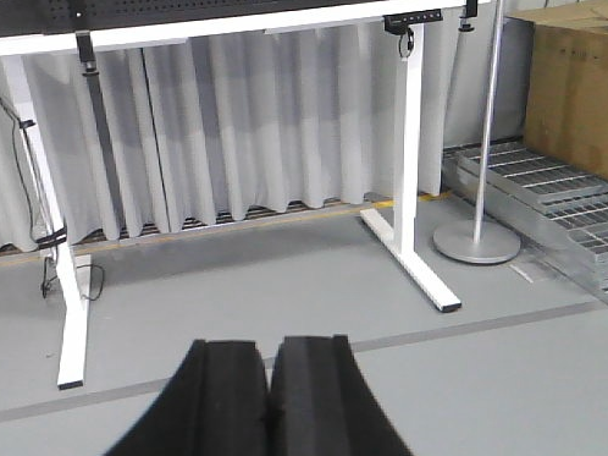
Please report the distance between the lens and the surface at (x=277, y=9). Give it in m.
That's 1.321 m.
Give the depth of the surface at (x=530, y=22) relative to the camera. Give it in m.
The camera is 2.202 m from the surface at (x=530, y=22).
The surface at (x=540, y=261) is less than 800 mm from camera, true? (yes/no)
no
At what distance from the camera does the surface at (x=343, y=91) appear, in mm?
Approximately 2155 mm.
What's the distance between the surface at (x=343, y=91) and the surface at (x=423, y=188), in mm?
The distance is about 531 mm.
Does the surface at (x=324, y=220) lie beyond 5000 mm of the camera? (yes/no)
no
